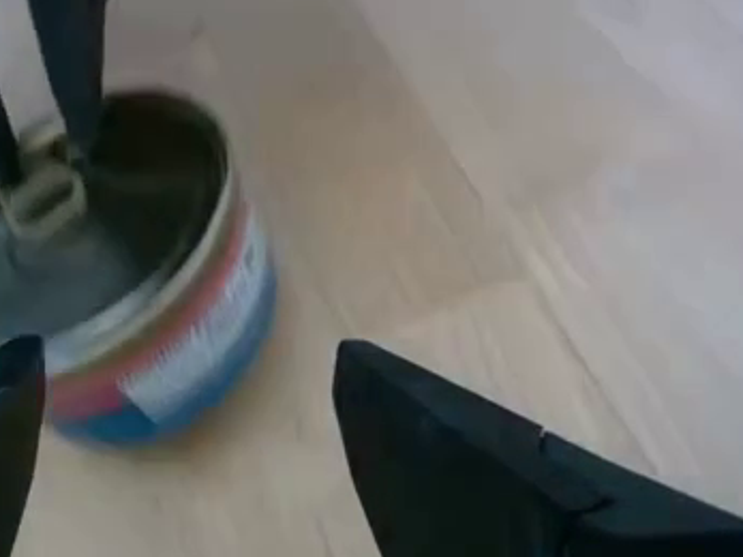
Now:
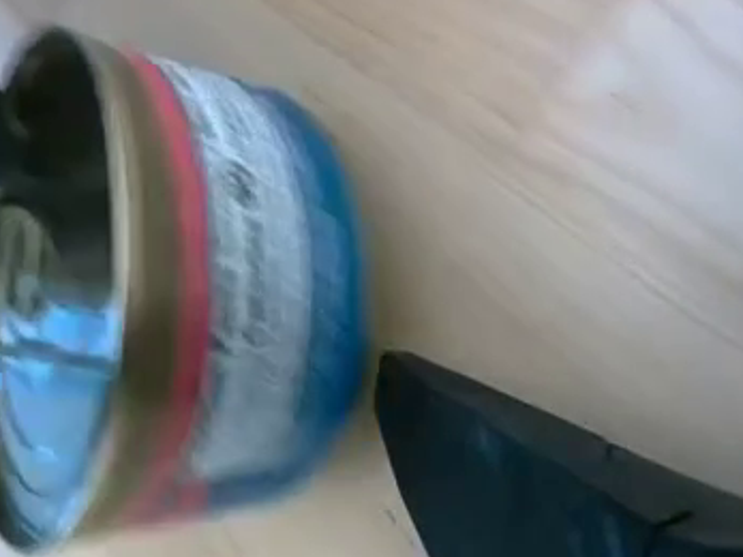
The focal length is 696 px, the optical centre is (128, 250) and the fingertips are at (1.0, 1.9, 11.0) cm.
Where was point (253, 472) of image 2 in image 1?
[147, 412]
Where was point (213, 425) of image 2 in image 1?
[158, 367]
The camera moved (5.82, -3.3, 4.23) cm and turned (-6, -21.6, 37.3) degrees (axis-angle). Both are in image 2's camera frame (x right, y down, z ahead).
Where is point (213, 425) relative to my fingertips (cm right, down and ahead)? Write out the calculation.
In image 1: (158, 367)
Lens distortion: small
With the camera's turn undone = (158, 367) rotated by (6, 21.6, -37.3) degrees = (468, 171)
Parallax in x = 468 - 213 = 255 px
Pixels from centre = 468 - 128 = 340 px
Depth = (focal length × move right - pixels from centre × move ahead) / parallax = (696 × 5.82 - 340 × 4.23) / 255 = (4050.72 - 1438.2) / 255 = 2612.52 / 255 = 10.2 cm
Right of the camera = (x - centre x) × depth / focal length = (213 - 128) × 10.2 / 696 = 1.2 cm
Down from the camera = (y - centre y) × depth / focal length = (425 - 250) × 10.2 / 696 = 2.6 cm
From the fingertips = (right, down, depth) - fingertips = (1.2, 2.6, 10.2) - (1.0, 1.9, 11.0) = (0.2, 0.7, -0.8) cm
Between the fingers? yes
